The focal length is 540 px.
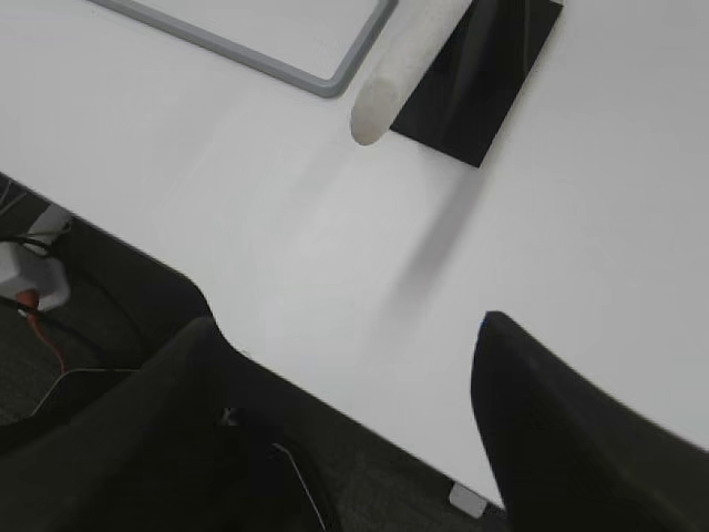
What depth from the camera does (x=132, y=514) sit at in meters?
0.073

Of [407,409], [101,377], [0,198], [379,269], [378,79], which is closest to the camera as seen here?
[378,79]

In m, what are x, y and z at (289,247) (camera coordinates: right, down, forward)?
(-0.044, 0.002, 0.355)

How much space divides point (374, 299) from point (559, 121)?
0.183m

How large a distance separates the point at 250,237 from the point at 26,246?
885 mm

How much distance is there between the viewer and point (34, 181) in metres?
0.377

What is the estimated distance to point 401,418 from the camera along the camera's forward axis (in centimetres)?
31.6

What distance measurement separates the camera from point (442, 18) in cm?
23.3

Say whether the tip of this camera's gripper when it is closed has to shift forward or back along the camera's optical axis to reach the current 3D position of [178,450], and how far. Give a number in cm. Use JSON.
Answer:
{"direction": "back", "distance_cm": 2.9}

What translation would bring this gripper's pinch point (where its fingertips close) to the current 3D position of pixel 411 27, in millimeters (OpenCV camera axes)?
(24, -116, 106)

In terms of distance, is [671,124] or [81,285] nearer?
[671,124]

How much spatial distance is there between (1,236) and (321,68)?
90.8cm

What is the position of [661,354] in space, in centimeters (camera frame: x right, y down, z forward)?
(18.1, 6.4, 32.5)

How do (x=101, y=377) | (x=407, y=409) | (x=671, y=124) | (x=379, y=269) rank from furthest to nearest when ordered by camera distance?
(x=101, y=377), (x=671, y=124), (x=379, y=269), (x=407, y=409)

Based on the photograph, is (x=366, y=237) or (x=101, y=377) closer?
(x=366, y=237)

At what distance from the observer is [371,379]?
1.062ft

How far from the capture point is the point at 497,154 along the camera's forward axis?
0.375m

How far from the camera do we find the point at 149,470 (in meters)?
0.079

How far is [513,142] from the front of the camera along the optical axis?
0.378 m

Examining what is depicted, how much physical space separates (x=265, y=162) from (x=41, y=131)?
16.4cm

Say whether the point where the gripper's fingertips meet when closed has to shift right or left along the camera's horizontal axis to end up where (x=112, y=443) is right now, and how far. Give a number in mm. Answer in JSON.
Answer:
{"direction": "left", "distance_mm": 31}

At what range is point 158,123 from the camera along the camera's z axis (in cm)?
39.0

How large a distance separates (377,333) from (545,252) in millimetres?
120

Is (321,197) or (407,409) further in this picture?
(321,197)

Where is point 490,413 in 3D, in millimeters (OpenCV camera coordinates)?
(27, 34, 109)

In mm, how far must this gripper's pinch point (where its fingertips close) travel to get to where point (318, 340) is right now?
216

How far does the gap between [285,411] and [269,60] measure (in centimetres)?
74.5
